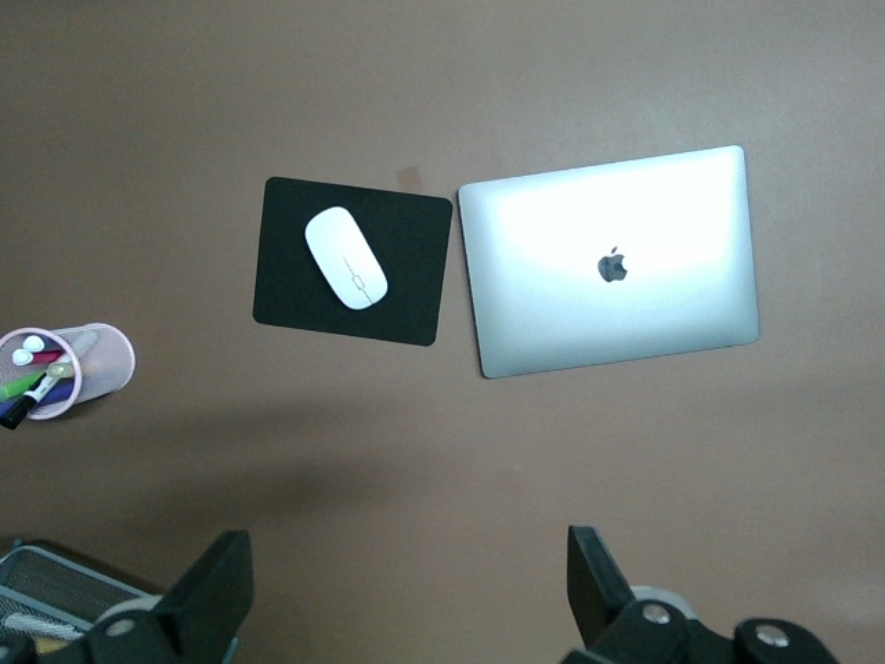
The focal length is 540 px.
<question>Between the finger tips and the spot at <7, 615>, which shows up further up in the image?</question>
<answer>the finger tips</answer>
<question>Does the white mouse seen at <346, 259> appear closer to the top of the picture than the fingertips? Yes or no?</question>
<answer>yes</answer>
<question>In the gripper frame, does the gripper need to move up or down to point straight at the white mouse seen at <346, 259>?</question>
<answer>up</answer>
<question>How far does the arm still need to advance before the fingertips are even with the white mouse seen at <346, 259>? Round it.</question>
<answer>41 cm</answer>
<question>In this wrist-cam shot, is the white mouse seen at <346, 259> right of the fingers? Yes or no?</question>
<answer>no</answer>
